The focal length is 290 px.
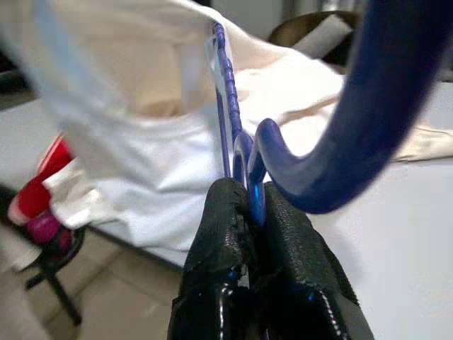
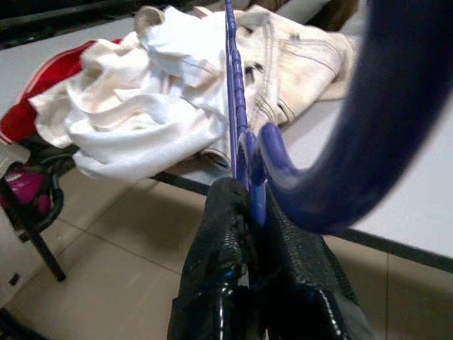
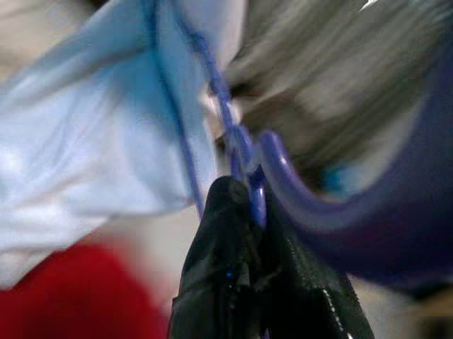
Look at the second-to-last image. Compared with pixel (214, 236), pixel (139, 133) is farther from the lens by 19.1 cm.
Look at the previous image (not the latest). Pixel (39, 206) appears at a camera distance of 107.6 cm.
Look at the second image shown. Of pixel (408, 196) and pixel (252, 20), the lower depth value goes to pixel (408, 196).
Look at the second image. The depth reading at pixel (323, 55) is 38.4 cm.
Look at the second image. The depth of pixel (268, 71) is 29.2 cm.
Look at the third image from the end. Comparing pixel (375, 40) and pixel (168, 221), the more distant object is pixel (168, 221).
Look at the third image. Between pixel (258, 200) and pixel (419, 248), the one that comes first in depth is pixel (419, 248).
